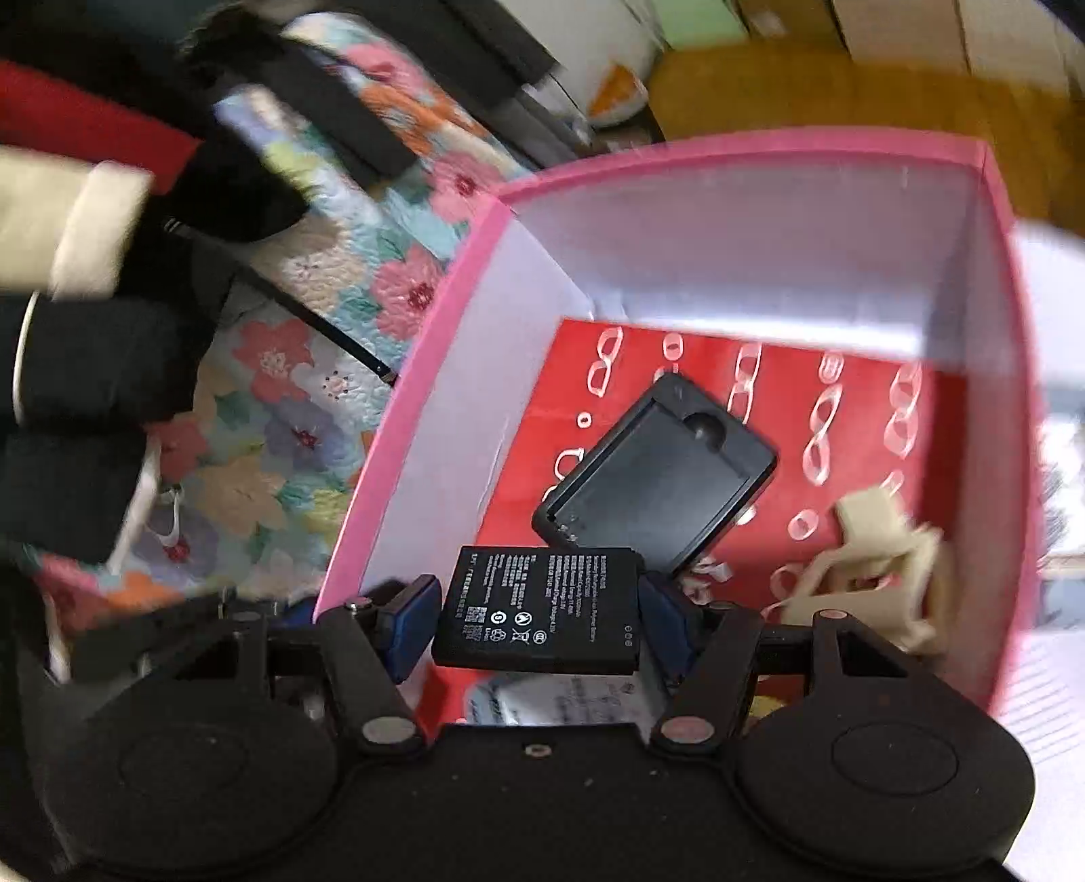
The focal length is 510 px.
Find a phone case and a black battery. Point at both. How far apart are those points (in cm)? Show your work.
Phone case: pixel (658, 482), depth ~ 19.0 cm
Black battery: pixel (536, 611), depth ~ 12.6 cm
Difference across the image ~ 5.7 cm
Depth difference = 19.0 - 12.6 = 6.4 cm
Straight-line distance = sqrt(difference across the image**2 + depth difference**2) = sqrt(5.7**2 + 6.4**2) = 8.6 cm
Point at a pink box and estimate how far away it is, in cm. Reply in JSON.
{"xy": [746, 163], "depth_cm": 13.6}
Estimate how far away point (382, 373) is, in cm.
80.3
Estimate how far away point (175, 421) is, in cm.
61.3
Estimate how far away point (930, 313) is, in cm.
15.4
